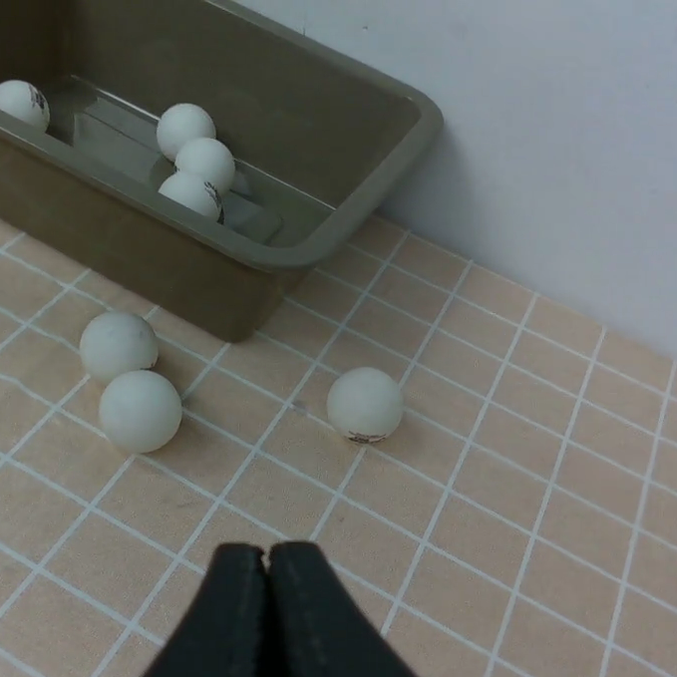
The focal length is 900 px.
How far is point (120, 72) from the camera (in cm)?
65.3
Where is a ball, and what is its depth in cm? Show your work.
Position in the image: (141, 405)
Opposite edges: (99, 412), (181, 412)
Size in pixels = 181 - 99 = 82 px
Actual size ~ 3.9 cm
Depth = focal length * actual size / size in pixels = 900 * 3.9 / 82 = 42.8 cm
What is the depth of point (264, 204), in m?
0.61
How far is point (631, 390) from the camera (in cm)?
56.0
